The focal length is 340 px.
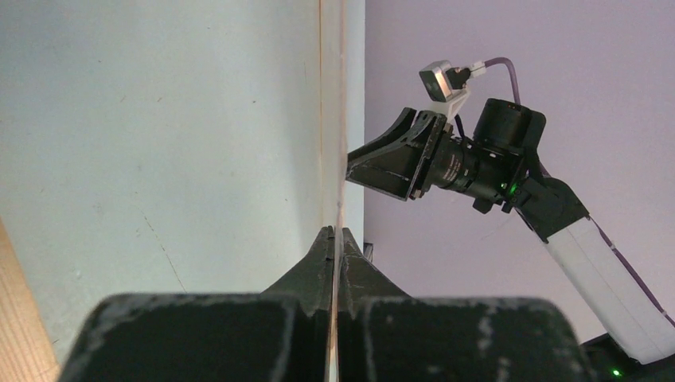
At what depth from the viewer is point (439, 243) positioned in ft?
2.398

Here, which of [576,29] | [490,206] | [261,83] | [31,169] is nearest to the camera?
[31,169]

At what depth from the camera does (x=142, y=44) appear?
14.1 centimetres

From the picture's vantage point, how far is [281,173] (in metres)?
0.285

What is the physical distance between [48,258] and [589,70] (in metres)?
0.659

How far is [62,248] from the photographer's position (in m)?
0.118

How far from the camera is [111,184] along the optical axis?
133mm

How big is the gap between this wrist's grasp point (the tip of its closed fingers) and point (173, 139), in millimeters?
90

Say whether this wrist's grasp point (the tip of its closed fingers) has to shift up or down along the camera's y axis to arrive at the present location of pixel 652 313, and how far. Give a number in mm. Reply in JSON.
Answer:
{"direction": "down", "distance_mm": 119}

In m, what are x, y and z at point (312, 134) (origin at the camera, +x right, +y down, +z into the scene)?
(-0.028, -0.057, 0.344)

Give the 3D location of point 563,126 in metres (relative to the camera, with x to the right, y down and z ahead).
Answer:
(0.371, -0.108, 0.562)

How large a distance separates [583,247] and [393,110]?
0.366 metres

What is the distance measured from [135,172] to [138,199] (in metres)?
0.012

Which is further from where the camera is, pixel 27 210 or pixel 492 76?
pixel 492 76

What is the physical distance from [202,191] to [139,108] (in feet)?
0.191

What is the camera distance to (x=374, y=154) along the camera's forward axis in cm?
37.7

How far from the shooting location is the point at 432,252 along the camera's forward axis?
29.36 inches

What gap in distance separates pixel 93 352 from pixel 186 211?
15.8 cm

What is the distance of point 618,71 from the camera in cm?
50.8

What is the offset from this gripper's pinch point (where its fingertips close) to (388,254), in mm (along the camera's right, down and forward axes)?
(112, 123, 627)

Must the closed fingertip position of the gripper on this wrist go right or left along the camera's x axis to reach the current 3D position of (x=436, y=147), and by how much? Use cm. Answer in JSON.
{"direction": "right", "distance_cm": 10.7}

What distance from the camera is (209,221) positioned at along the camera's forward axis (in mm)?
197

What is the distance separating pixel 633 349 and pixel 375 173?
36.5 cm

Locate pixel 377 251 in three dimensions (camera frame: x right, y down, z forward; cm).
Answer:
(8.5, 13.6, 78.0)

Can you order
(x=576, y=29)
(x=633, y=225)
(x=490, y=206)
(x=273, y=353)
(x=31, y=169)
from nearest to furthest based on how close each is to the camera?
(x=273, y=353), (x=31, y=169), (x=490, y=206), (x=576, y=29), (x=633, y=225)

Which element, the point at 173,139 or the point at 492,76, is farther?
the point at 492,76

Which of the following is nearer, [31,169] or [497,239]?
[31,169]
